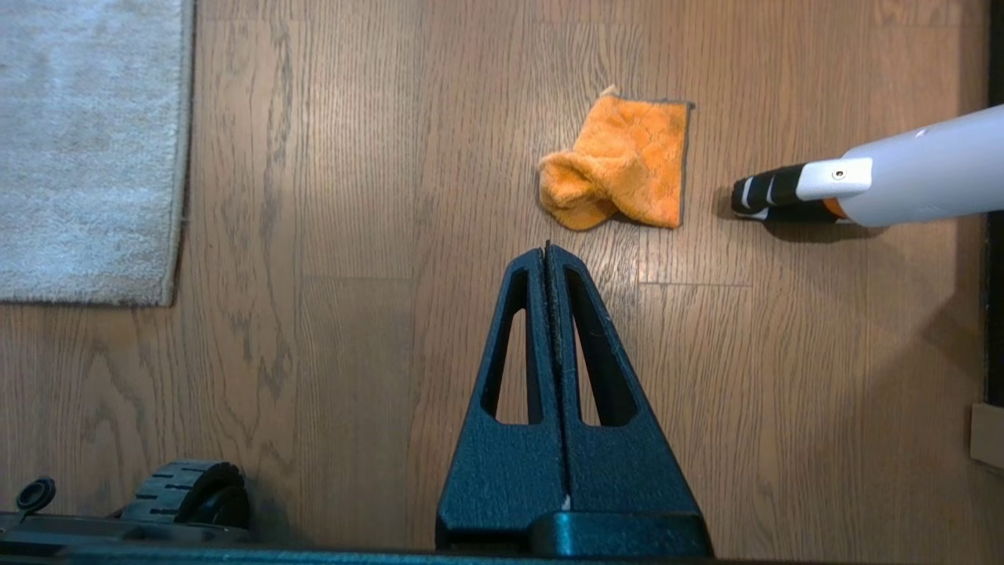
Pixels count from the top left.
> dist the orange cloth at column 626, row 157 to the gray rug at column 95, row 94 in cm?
61.0
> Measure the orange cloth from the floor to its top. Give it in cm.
6.6
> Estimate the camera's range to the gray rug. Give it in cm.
58.5
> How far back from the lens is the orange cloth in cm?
52.4
